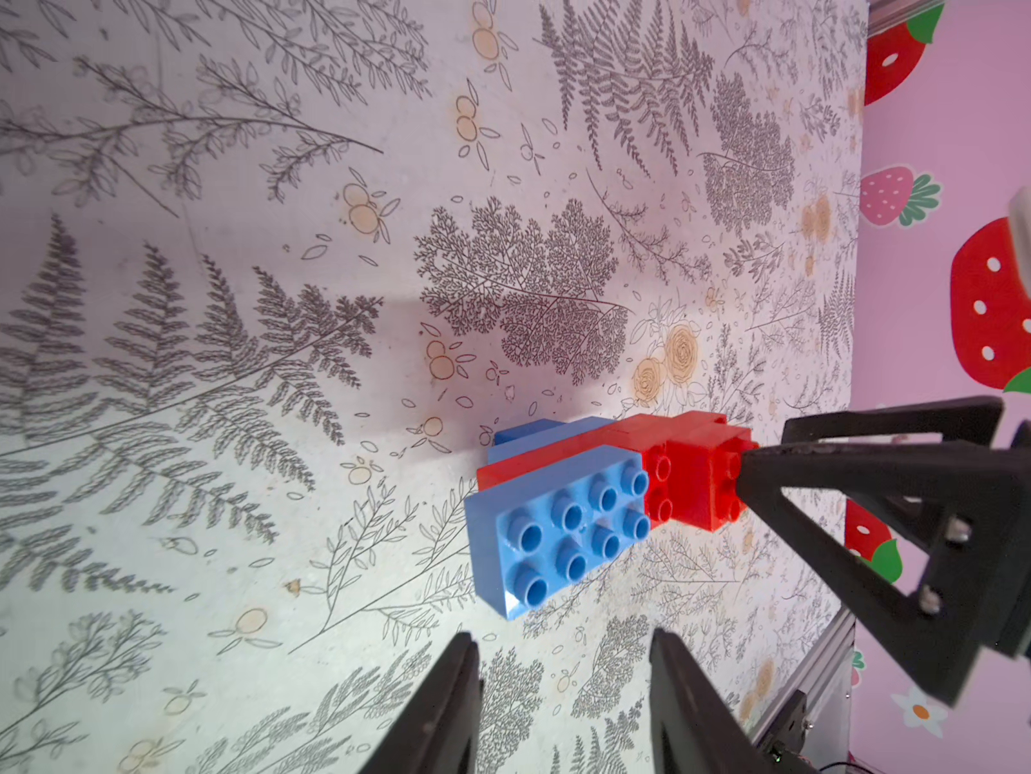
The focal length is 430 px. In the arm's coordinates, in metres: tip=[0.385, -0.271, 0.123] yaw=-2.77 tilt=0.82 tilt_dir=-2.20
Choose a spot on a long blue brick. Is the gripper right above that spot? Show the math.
Long blue brick: at (564, 536)
Where the gripper would land: (483, 586)
Error right in the picture ≈ 0.025 m
Error up in the picture ≈ 0.010 m
Picture right, in the arm's axes = (cos(yaw), sin(yaw)) = (cos(-2.77), sin(-2.77)) = (-0.932, -0.363)
Picture up, in the arm's axes = (-sin(yaw), cos(yaw)) = (0.363, -0.932)
Move = error right × picture right + error up × picture up = 0.025 × (-0.932, -0.363) + 0.010 × (0.363, -0.932) = (-0.020, -0.018) m
New position = tip + move = (0.385, -0.271) + (-0.020, -0.018) = (0.365, -0.289) m
Length of the move = √((-0.020)² + (-0.018)²) = 0.027 m
Lined up (within 0.02 m)? 0.027 ≥ 0.02, so no
